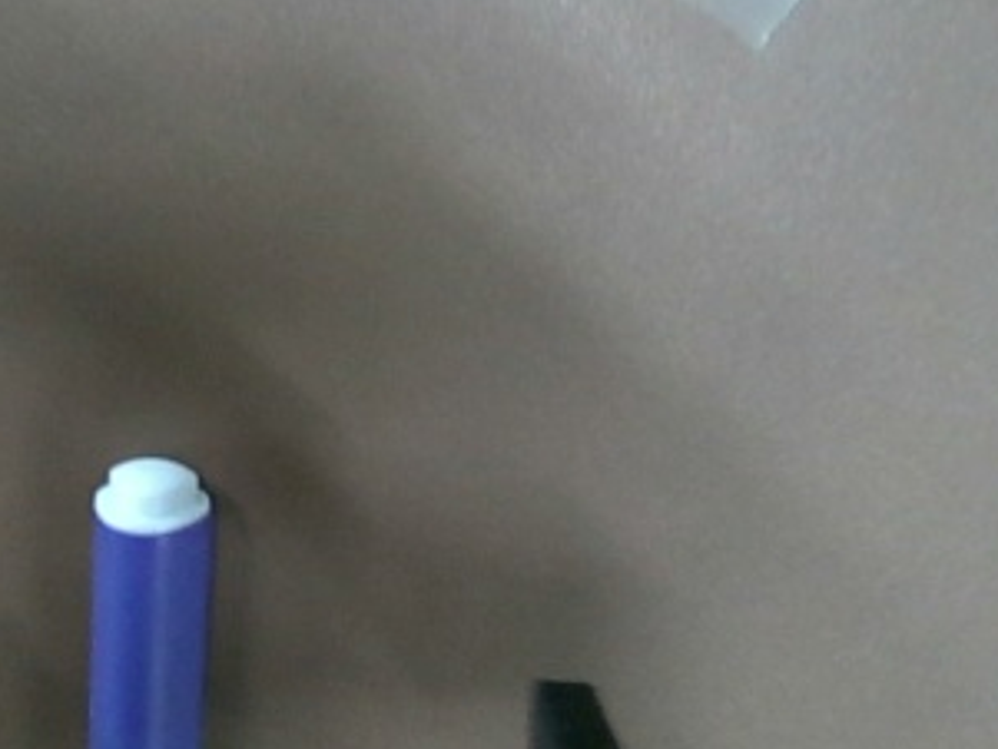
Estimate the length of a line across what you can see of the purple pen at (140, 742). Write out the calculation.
Actual span ≈ 1.5 cm
Opposite edges: (89, 740), (201, 746)
Span in pixels = √((201 - 89)² + (746 - 740)²) = 112 px
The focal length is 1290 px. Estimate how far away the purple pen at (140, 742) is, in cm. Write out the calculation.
Distance from the camera = focal length · actual span / span in pixels = 1290 · 1.5 / 112 = 17.3 cm
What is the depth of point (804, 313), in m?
0.169
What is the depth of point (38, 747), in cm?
18.4
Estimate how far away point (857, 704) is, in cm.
17.9
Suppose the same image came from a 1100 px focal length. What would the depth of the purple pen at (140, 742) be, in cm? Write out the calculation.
Distance from the camera = focal length · actual span / span in pixels = 1100 · 1.5 / 112 = 14.7 cm
